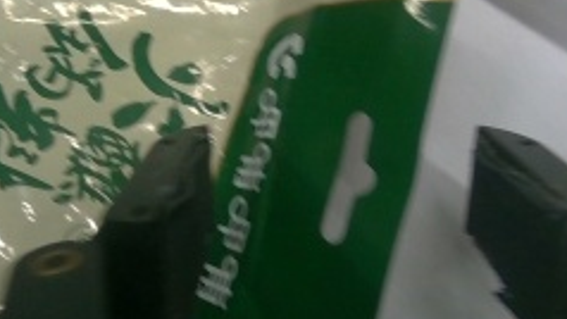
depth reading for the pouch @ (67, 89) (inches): 4.9
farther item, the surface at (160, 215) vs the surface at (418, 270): surface at (418, 270)
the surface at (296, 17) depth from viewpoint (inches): 4.7
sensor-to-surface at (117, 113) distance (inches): 4.9
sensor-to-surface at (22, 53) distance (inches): 4.9
